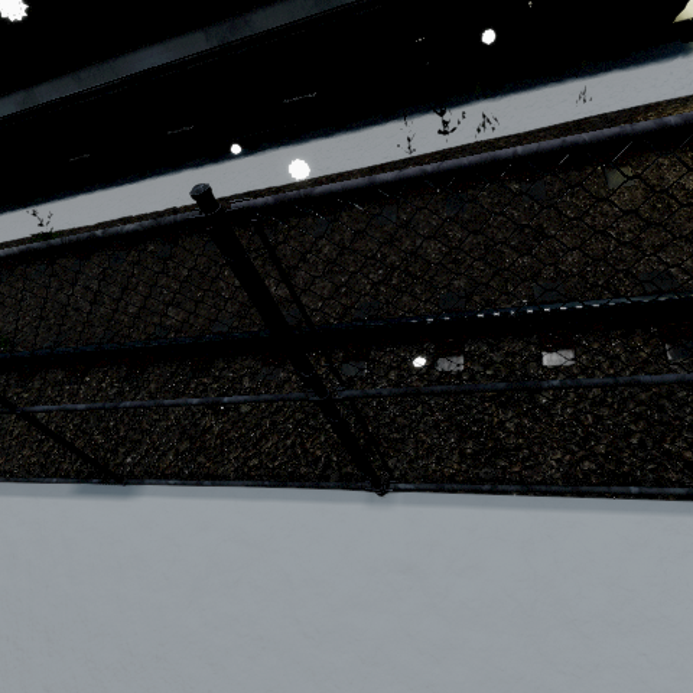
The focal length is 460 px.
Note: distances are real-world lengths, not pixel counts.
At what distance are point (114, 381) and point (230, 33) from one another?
453 centimetres

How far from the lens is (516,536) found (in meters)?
2.54

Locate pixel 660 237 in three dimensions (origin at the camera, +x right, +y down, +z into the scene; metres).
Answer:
(2.41, -0.84, 3.44)

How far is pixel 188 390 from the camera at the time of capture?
3.99m

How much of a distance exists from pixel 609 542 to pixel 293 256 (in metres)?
3.71

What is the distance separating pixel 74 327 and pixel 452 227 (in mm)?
4280

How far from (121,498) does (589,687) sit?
3.24 meters

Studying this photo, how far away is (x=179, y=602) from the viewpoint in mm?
2920

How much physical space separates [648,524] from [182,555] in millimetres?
2802

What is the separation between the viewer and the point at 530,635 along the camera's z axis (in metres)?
2.23

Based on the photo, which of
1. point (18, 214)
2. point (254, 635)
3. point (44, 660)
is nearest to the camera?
point (254, 635)

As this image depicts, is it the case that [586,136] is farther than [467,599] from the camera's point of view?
No

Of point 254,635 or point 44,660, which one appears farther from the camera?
point 44,660

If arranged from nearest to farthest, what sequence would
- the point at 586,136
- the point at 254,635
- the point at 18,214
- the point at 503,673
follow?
the point at 586,136
the point at 503,673
the point at 254,635
the point at 18,214

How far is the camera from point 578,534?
8.03 ft

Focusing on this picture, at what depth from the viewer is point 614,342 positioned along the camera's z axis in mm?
2956

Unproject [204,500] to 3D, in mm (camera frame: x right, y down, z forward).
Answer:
(-1013, 1100, 3384)

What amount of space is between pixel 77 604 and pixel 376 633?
6.74 feet

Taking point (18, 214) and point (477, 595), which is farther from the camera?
point (18, 214)

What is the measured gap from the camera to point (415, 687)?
2.27 metres

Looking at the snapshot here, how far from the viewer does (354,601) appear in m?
2.60

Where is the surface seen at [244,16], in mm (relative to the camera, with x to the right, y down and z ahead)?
(-1245, -4078, 5660)

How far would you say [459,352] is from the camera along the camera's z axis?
3267 millimetres
